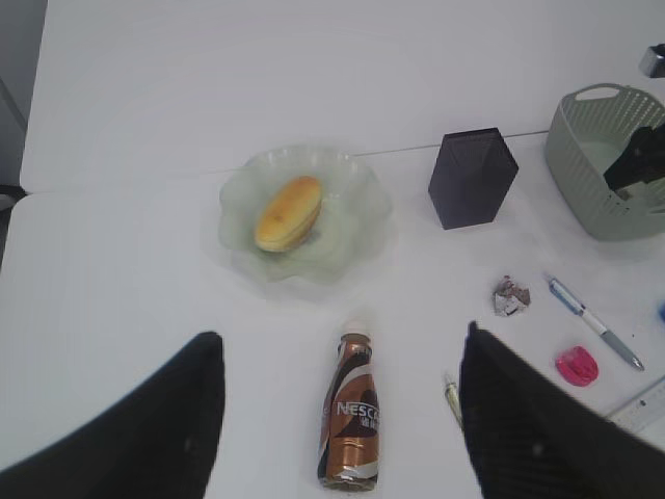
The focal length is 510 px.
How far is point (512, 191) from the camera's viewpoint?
28.80 inches

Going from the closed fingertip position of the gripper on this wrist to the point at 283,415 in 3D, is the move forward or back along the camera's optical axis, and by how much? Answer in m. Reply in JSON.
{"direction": "forward", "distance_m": 0.425}

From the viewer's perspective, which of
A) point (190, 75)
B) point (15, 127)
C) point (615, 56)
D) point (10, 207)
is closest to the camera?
point (190, 75)

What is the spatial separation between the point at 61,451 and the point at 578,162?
2.321 ft

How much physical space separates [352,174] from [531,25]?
52.4 centimetres

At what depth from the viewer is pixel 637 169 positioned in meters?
0.526

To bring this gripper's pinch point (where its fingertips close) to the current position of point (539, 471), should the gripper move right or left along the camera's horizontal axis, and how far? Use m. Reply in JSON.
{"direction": "right", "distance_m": 0.030}

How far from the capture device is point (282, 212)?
614 mm

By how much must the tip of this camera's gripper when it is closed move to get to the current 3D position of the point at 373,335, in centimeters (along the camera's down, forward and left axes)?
(8.9, 48.0, -4.5)

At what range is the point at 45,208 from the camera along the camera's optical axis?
2.242 feet

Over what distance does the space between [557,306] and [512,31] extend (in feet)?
1.807

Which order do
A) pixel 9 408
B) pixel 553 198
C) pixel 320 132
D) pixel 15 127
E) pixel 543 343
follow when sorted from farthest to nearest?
pixel 15 127
pixel 320 132
pixel 553 198
pixel 543 343
pixel 9 408

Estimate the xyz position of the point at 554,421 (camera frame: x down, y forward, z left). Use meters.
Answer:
(0.029, 0.080, -0.034)

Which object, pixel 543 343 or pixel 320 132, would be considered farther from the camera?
pixel 320 132

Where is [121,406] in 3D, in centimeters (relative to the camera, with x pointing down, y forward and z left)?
(2.9, 8.5, 3.5)

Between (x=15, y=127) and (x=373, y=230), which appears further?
(x=15, y=127)

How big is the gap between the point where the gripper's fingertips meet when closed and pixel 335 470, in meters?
0.394

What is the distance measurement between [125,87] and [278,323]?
0.481 meters

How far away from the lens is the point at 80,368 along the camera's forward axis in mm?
566

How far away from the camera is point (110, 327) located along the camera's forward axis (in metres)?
0.593

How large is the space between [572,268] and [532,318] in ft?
0.319

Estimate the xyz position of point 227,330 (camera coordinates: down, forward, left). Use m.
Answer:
(0.114, 0.597, 0.124)

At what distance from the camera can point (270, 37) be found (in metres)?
0.903

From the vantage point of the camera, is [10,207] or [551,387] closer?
[551,387]

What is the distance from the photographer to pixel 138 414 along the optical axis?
0.271 ft

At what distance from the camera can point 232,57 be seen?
0.869m

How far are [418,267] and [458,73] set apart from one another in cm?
39.4
